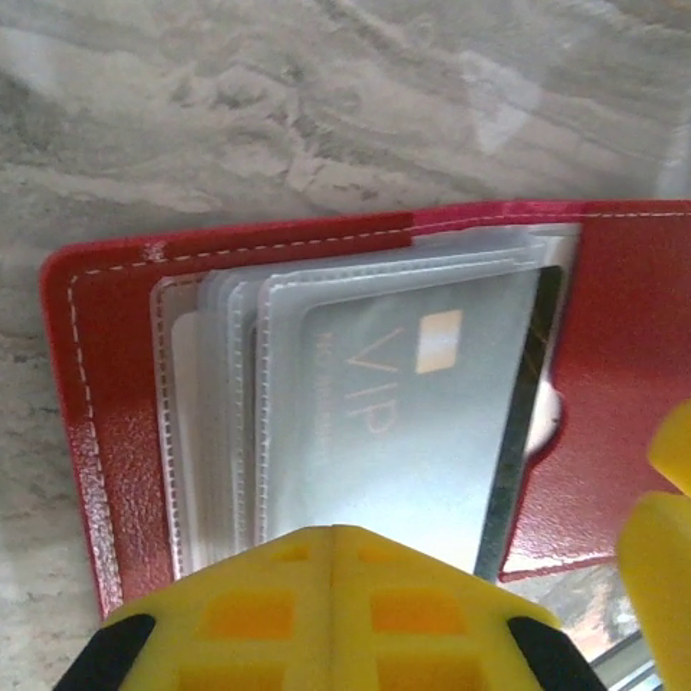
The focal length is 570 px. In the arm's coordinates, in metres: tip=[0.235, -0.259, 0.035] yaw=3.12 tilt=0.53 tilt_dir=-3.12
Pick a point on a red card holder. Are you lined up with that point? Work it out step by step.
Red card holder: pixel (671, 284)
Where the gripper would land: (304, 525)
Error right in the image: about 0.093 m
Error up in the image: about 0.030 m
Image right, in the arm's axes = (cos(yaw), sin(yaw)) = (cos(3.12), sin(3.12)) = (-1.000, 0.022)
Image up, in the arm's axes = (-sin(yaw), cos(yaw)) = (-0.022, -1.000)
Move = error right * image right + error up * image up = 0.093 * (-1.000, 0.022) + 0.030 * (-0.022, -1.000) = (-0.094, -0.028) m
Target = tip + move = (0.235, -0.259) + (-0.094, -0.028) = (0.141, -0.287) m
Length of the move = sqrt((-0.094)^2 + (-0.028)^2) = 0.098 m
Lined up (within 0.02 m)? 0.098 >= 0.02, so no
